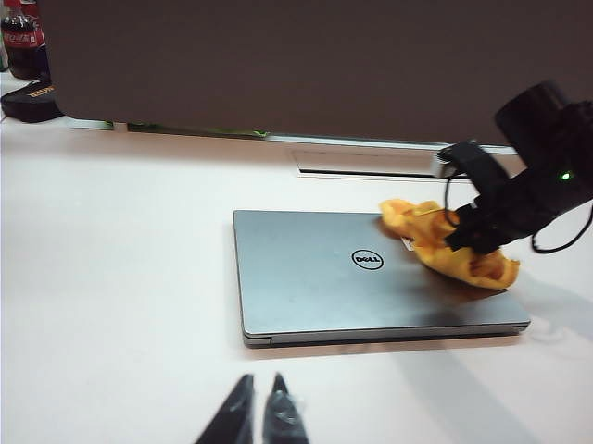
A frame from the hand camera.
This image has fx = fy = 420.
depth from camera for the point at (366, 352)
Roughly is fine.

43 centimetres.

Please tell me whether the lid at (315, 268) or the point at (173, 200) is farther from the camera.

The point at (173, 200).

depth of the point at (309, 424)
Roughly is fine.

36 centimetres.

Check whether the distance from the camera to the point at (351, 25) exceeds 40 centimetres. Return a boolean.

True

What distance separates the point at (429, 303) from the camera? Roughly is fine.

47 centimetres.

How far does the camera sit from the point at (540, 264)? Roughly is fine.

61 centimetres.

